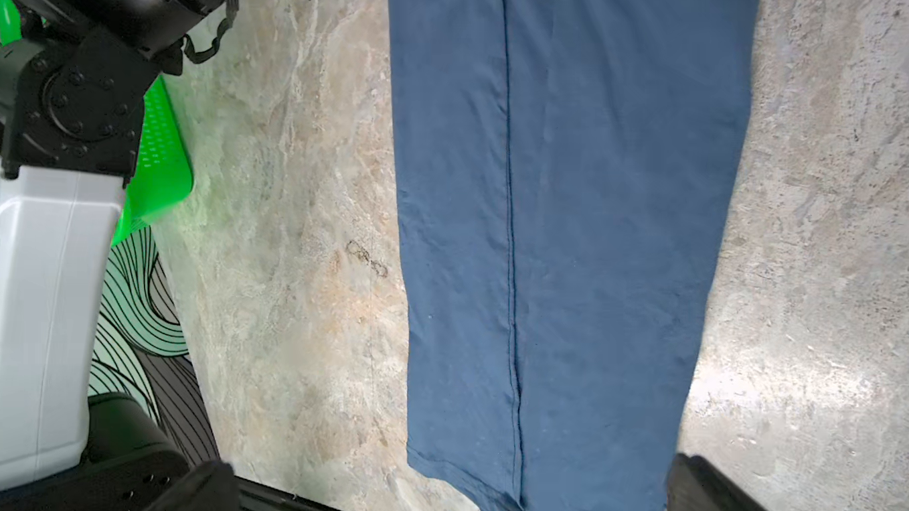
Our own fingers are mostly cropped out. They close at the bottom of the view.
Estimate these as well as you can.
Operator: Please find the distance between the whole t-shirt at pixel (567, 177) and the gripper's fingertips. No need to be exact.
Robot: 0.22 metres
